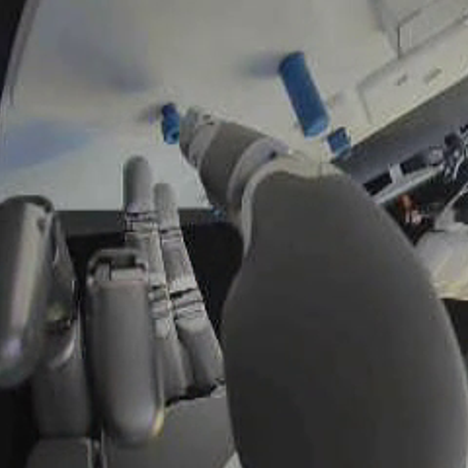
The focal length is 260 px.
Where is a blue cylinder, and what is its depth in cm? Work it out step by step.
Location: (311, 114)
Endpoints: (287, 55), (319, 132)
Size in pixels = √((319 - 287)² + (132 - 55)²) = 83 px
Physical size ≈ 4.3 cm
Depth = focal length · physical size / size in pixels = 260 · 4.3 / 83 = 13.5 cm
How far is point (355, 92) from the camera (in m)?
0.215
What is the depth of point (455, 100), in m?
0.335
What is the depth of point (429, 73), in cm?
20.6
